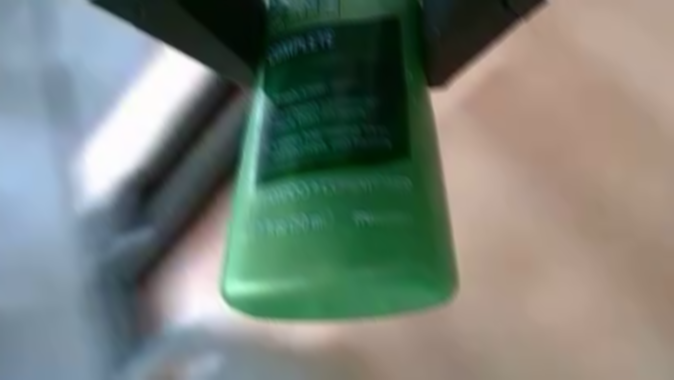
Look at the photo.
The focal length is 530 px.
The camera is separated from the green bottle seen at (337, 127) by 8.8 centimeters.
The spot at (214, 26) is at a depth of 7.9 centimeters.
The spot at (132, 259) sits 42.3 centimeters from the camera.
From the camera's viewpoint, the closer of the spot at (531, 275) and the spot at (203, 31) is the spot at (203, 31).
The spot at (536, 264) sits 22.2 centimeters from the camera.
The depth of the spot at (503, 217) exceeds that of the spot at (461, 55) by 15.5 centimeters.
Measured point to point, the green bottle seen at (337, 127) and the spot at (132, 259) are 37.4 centimeters apart.
